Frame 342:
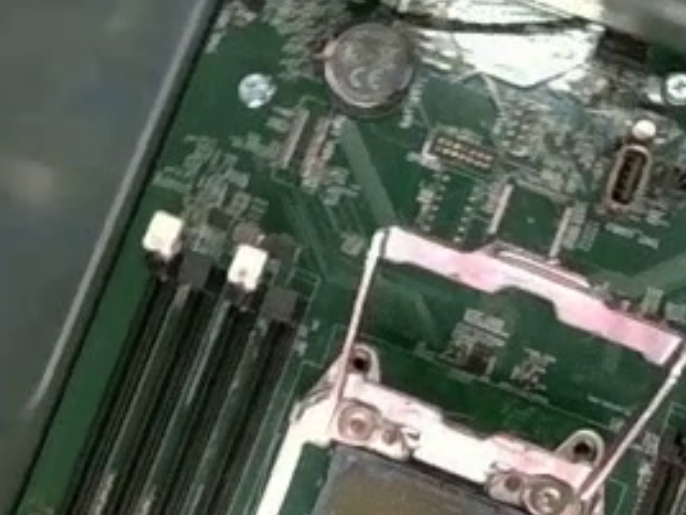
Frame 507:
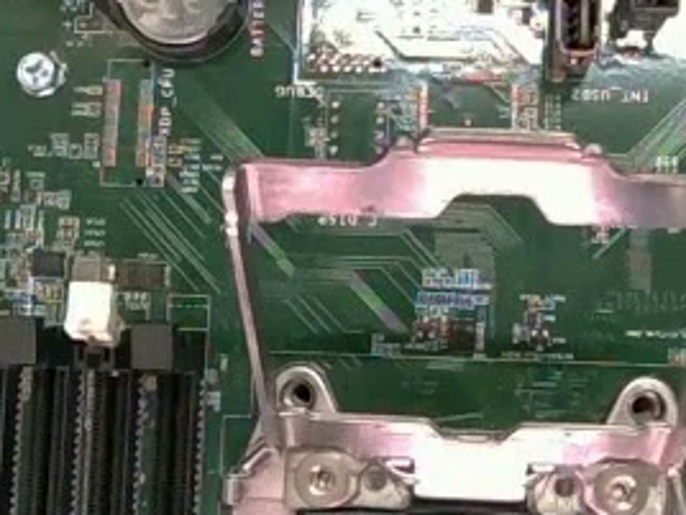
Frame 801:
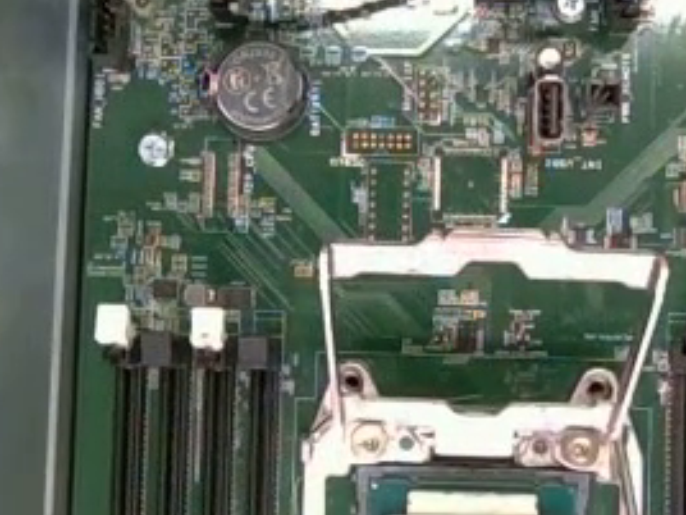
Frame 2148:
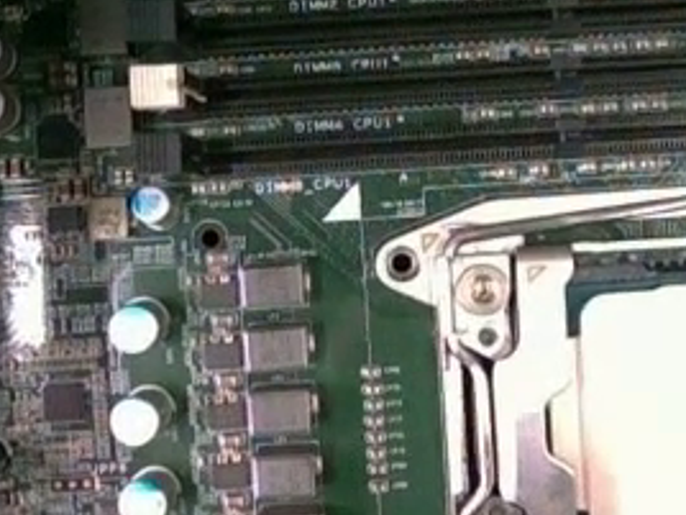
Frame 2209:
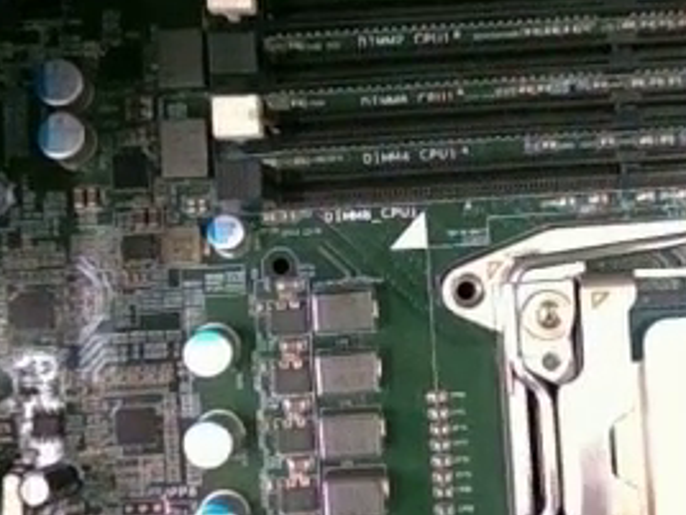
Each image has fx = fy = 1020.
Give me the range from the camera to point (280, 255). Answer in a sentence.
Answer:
Seen from the camera, point (280, 255) lies at a depth of 176 millimetres.
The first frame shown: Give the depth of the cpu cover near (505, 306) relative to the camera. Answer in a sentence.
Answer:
Relative to the camera, the cpu cover near (505, 306) sits at a depth of 235 millimetres.
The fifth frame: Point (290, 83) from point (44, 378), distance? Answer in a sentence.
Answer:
From point (290, 83) to point (44, 378) it is 66 millimetres.
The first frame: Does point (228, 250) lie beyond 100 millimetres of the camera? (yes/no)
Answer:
yes
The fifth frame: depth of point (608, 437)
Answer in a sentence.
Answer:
By my estimate, point (608, 437) is 166 millimetres from the camera.
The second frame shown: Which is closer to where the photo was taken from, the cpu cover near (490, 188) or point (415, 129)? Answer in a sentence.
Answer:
Between the cpu cover near (490, 188) and point (415, 129), the one more in the foreground is the cpu cover near (490, 188).
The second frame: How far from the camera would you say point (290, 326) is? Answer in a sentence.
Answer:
The range from the camera to point (290, 326) is 167 millimetres.
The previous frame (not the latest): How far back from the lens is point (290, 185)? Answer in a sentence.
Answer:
Relative to the camera, point (290, 185) sits at a depth of 172 millimetres.
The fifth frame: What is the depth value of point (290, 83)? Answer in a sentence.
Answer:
The distance between the camera and point (290, 83) comes out to 174 millimetres.
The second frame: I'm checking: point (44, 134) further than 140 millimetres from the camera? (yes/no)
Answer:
yes
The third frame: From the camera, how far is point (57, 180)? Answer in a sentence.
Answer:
The camera is separated from point (57, 180) by 228 millimetres.
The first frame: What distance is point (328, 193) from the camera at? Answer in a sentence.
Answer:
The camera is separated from point (328, 193) by 242 millimetres.
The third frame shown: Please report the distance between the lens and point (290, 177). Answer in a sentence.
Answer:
The distance between the lens and point (290, 177) is 233 millimetres.
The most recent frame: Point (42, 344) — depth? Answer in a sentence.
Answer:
Measured from the camera, point (42, 344) is 179 millimetres away.
